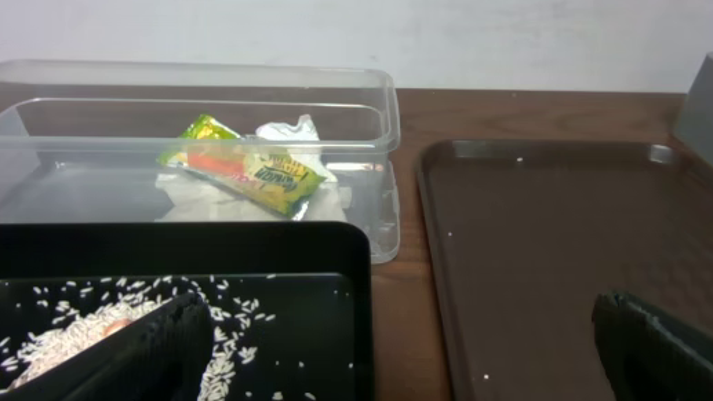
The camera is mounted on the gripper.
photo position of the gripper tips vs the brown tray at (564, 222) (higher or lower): lower
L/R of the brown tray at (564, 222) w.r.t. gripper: right
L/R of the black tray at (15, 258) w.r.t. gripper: left
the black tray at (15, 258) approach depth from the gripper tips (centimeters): 16
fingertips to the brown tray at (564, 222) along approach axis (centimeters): 25
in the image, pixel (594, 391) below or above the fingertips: below
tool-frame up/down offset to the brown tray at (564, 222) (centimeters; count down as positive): 15
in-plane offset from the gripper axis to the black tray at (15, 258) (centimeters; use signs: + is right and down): [-26, 12]
